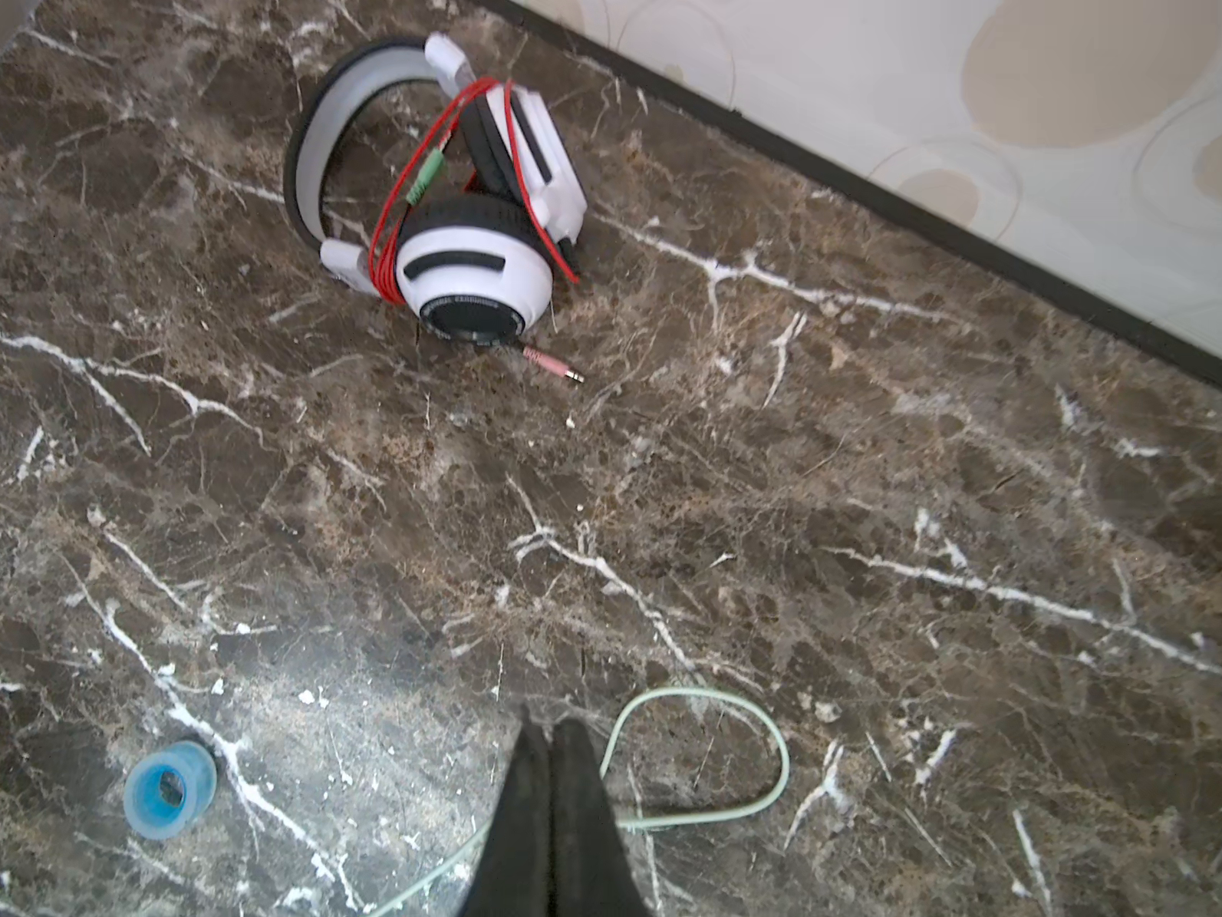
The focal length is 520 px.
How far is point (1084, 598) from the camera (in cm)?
33.5
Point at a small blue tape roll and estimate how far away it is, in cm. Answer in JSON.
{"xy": [172, 781], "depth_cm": 34.8}
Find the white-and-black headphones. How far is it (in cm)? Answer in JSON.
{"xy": [469, 257], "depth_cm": 28.8}
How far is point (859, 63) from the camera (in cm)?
34.3
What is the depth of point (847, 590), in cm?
34.3
